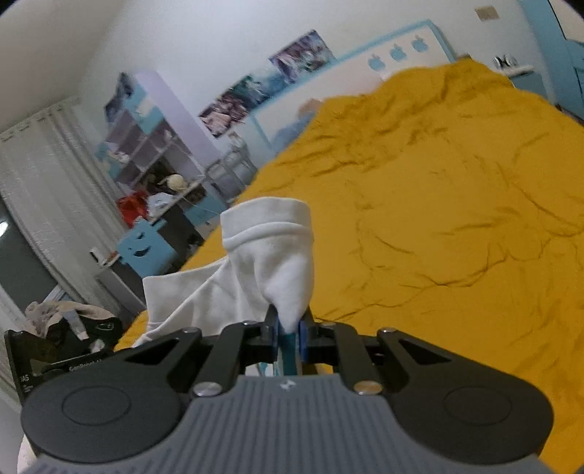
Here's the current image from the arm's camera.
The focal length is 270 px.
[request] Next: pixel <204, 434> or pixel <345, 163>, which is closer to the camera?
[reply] Pixel <204, 434>
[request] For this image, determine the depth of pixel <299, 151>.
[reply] 140.6 cm
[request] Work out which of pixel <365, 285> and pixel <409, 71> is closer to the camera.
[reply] Pixel <365, 285>
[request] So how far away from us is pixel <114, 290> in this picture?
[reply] 230.3 cm
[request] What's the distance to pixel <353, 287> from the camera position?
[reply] 47.7 cm
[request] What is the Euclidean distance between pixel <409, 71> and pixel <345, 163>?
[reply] 80.8 cm
